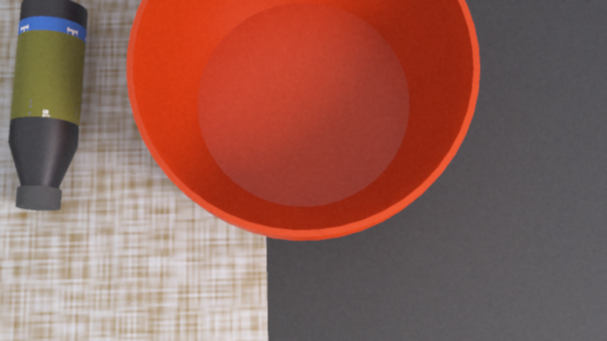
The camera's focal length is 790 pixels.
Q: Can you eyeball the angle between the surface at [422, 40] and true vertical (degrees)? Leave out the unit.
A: 29
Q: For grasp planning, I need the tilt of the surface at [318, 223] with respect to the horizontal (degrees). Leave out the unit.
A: 62
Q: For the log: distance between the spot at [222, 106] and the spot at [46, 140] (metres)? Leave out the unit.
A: 0.127
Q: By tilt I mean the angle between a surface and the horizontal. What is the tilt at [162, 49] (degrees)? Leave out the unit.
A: 74
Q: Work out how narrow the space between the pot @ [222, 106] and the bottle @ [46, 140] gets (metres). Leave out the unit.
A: 0.056
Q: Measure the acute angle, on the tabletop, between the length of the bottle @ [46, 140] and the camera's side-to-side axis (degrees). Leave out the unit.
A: 89
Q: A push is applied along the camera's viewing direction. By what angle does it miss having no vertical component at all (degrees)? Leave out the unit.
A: 79
